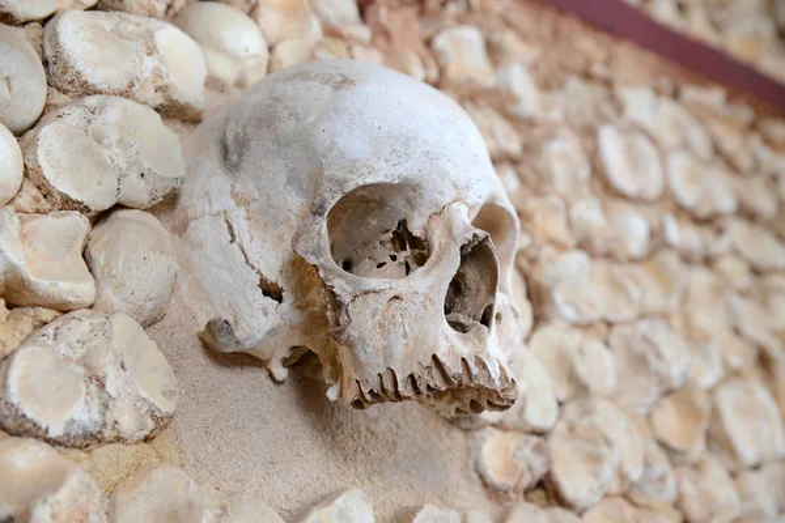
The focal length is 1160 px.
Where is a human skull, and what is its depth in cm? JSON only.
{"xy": [355, 238], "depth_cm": 47.7}
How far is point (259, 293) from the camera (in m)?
0.465
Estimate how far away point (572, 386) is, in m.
0.614
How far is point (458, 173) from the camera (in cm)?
46.4
